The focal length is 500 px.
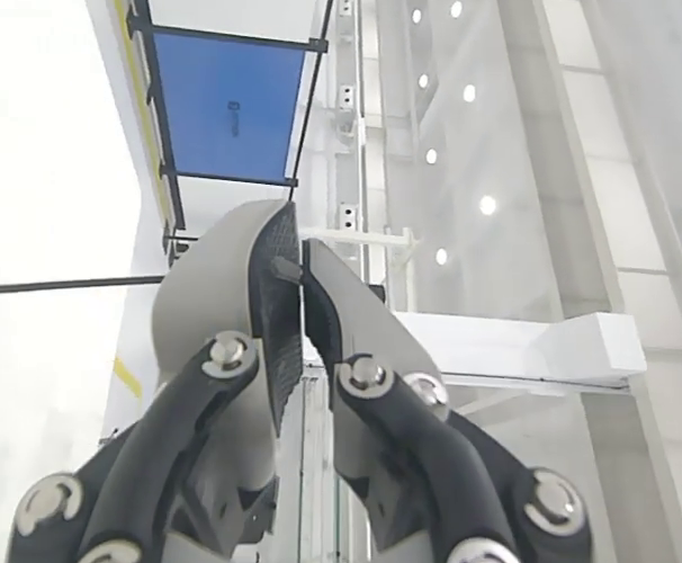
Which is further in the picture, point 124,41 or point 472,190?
point 472,190

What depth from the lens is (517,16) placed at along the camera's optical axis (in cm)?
436.6

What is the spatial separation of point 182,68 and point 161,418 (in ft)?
7.99

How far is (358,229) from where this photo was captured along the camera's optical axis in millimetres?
4909

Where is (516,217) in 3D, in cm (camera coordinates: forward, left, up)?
(410.8, -136.4, 55.2)

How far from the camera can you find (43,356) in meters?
0.45

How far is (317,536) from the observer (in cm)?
467.0

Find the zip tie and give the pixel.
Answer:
(48,286)

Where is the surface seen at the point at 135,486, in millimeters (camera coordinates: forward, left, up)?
(72, 30, -28)

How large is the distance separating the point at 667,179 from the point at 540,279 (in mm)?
1039

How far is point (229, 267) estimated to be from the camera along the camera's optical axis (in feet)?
0.34

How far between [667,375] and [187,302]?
363.9 centimetres

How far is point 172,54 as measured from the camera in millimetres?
2108

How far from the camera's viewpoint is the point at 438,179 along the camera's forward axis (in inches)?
195.80

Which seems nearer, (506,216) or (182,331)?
(182,331)

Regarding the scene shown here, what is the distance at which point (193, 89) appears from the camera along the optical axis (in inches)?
89.15

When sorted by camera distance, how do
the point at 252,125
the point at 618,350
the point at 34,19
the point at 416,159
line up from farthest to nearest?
the point at 416,159 → the point at 618,350 → the point at 252,125 → the point at 34,19

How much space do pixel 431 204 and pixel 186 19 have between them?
342.6 cm
